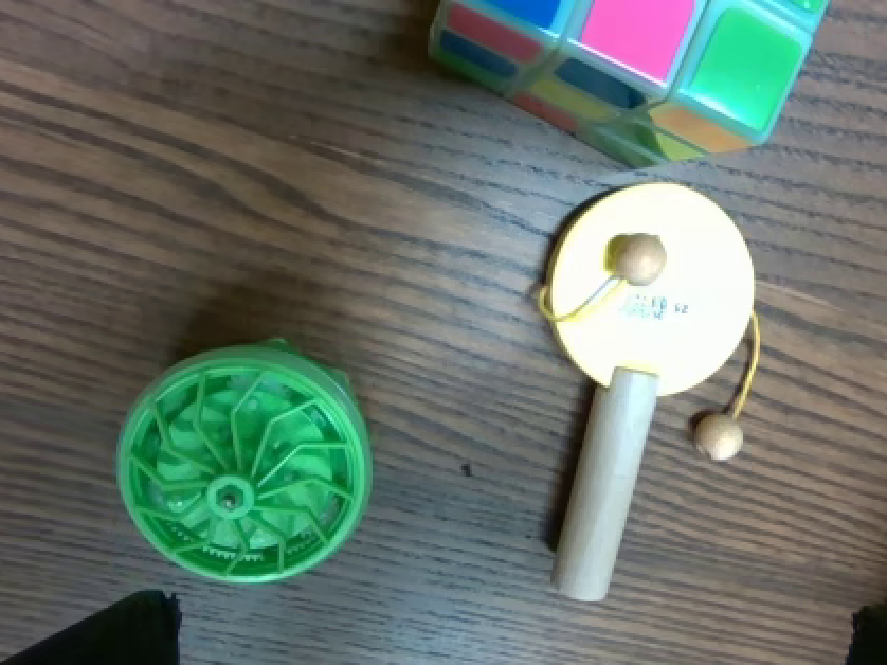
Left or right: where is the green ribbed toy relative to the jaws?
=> left
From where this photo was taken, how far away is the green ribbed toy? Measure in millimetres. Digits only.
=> 141
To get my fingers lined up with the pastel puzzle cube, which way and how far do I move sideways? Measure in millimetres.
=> right 22
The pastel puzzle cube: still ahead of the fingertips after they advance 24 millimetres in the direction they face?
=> Yes
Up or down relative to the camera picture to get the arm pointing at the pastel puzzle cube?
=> up
